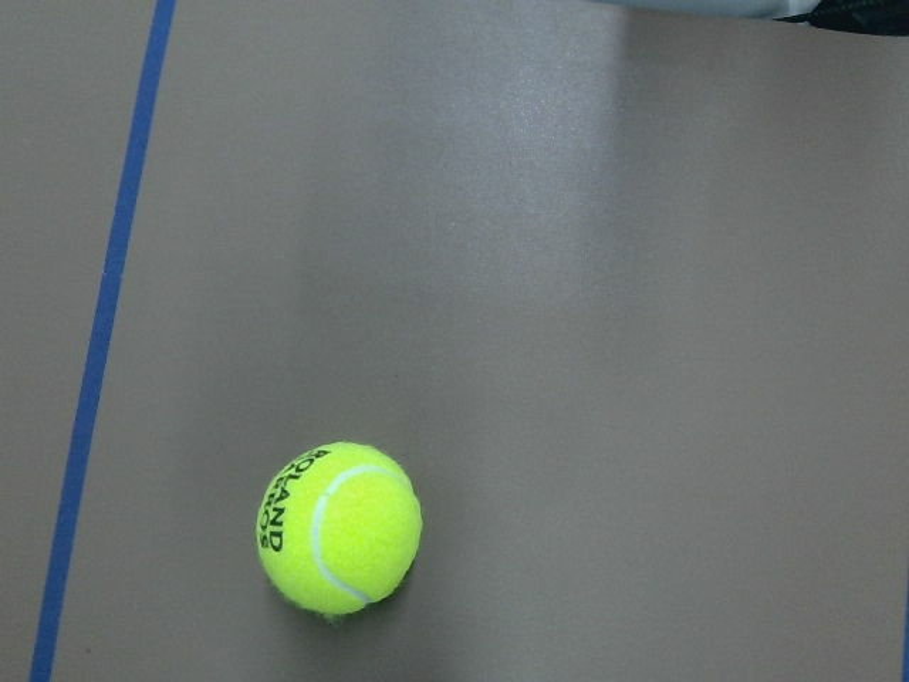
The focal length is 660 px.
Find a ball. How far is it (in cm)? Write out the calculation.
Pixel: (338, 526)
Edge pixels: (261, 564), (413, 493)
Apparent span = sqrt((413 - 261)**2 + (564 - 493)**2) = 168 px
True span ~ 6.7 cm
Distance from the camera = focal length * true span / apparent span = 660 * 6.7 / 168 = 26.3 cm
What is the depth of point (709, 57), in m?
0.331
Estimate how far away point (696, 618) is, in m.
0.310
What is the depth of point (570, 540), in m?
0.314
